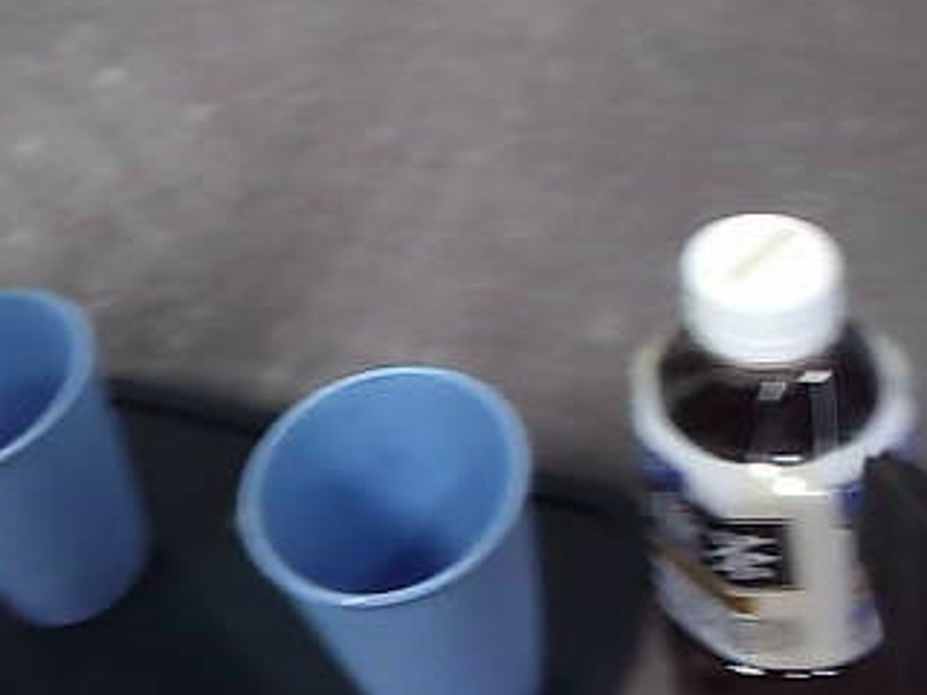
Question: For someone opposite the camera, to bring the blue cup at x=383, y=496 closer to the bottle at x=766, y=401, should I say move it to your right or left?
Answer: left

Question: In a mirror-image copy of this picture, where would the blue cup at x=383, y=496 be relative to the bottle at x=766, y=401: left or right?
Answer: right

